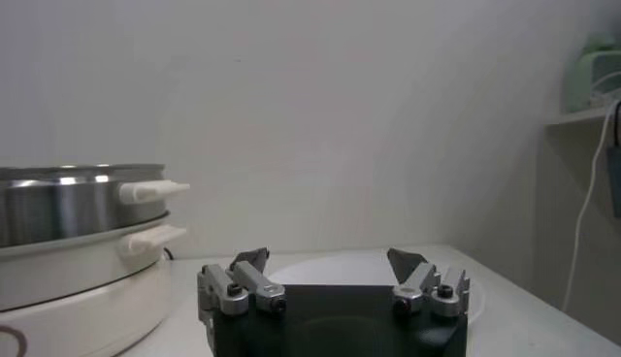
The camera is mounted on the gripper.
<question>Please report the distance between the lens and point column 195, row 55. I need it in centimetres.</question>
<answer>73.8 centimetres</answer>
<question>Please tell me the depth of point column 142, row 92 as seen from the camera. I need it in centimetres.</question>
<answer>74.1 centimetres</answer>
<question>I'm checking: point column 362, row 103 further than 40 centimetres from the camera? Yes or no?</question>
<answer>yes</answer>
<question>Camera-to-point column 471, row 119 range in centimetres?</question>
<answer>77.6 centimetres</answer>
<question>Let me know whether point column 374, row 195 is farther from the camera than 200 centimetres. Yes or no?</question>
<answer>no</answer>
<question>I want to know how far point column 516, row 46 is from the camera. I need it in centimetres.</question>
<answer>76.4 centimetres</answer>
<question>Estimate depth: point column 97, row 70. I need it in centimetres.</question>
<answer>73.4 centimetres</answer>
